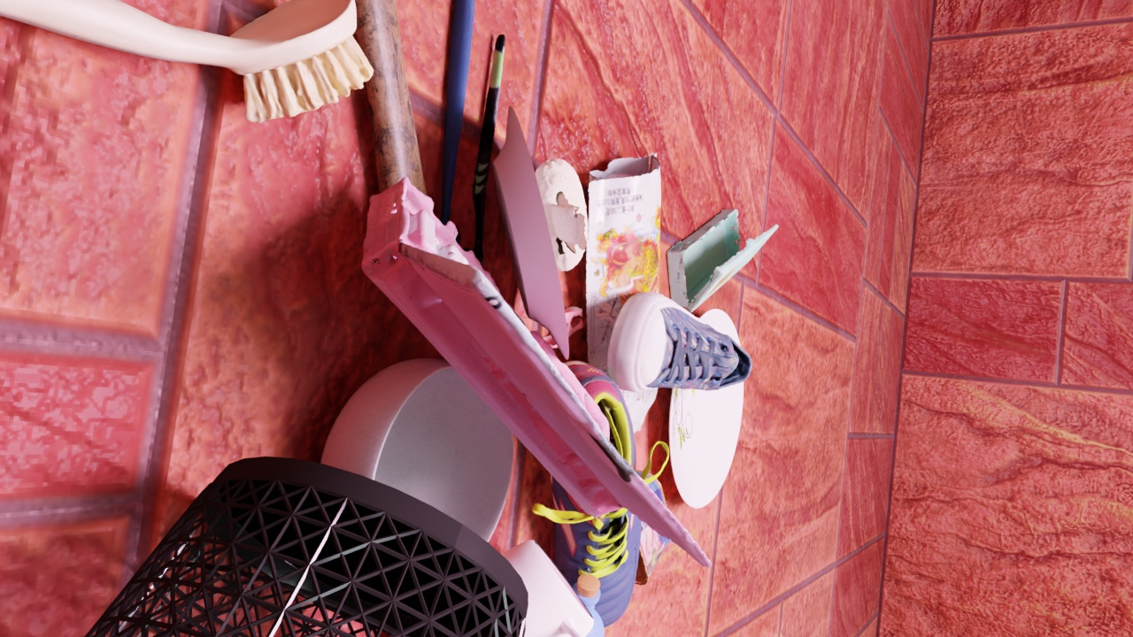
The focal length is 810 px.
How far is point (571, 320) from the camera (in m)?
0.67
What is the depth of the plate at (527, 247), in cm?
54.9
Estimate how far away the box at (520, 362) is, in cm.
45.4
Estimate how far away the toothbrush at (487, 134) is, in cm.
57.2
